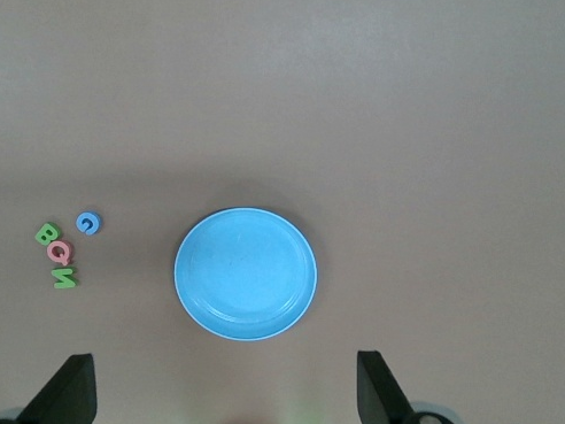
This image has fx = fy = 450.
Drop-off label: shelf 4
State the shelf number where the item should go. The item should go on shelf 4.
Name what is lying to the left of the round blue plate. Four small colored letters
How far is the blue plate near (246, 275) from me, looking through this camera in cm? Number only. 63.6
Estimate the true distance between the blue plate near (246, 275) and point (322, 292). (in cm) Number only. 11.3
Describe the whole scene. A round blue plate sits on a plain gray surface, with four small letter shapes in green, pink and blue to its left. Two dark gripper fingers reach in from the bottom edge of the photo.
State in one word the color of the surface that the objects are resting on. Gray
